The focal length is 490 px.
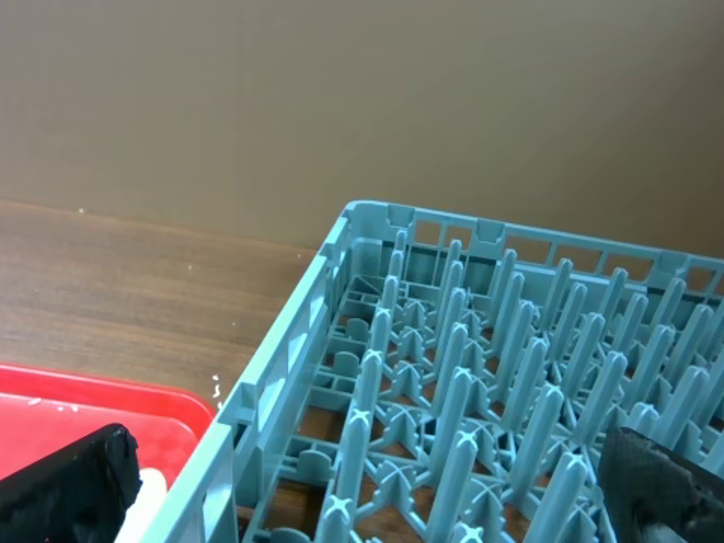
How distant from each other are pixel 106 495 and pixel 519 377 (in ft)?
0.97

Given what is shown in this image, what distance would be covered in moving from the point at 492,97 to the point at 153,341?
1.388 feet

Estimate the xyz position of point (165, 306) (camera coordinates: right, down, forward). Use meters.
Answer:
(-0.189, 0.034, 0.473)

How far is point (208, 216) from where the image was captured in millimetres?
634

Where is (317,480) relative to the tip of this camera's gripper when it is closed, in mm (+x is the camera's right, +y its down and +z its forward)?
(-28, 92, 202)

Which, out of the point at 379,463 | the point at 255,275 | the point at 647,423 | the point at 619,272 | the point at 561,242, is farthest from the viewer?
the point at 255,275

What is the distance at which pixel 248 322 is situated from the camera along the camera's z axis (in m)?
0.47

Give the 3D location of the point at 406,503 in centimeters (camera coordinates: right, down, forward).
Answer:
(2.6, 13.4, 28.2)

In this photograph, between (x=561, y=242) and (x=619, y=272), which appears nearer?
(x=619, y=272)

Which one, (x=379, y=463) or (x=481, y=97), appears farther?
(x=481, y=97)

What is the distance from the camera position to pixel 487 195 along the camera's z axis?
1.892ft

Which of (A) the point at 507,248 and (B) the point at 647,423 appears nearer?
(B) the point at 647,423

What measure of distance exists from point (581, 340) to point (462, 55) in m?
0.32

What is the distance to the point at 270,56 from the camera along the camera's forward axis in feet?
1.78

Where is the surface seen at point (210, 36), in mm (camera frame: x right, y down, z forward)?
(-168, -261, 543)

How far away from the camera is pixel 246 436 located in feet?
0.78

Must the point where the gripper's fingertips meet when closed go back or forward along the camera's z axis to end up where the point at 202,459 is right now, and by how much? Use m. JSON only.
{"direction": "forward", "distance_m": 0.101}

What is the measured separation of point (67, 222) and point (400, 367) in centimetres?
48.7

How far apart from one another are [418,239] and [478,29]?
22.8cm

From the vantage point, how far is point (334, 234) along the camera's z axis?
1.390 ft

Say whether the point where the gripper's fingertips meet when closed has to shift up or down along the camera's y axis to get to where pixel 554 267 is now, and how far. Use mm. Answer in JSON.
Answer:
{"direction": "up", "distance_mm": 38}

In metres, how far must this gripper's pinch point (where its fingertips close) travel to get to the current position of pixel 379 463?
0.24

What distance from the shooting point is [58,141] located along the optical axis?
61.6cm

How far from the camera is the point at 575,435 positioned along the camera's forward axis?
0.35m

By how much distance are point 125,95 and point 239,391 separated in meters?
0.49

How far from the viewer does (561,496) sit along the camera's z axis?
0.23 metres

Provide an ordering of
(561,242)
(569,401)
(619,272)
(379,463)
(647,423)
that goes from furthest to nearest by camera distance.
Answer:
1. (561,242)
2. (619,272)
3. (569,401)
4. (379,463)
5. (647,423)
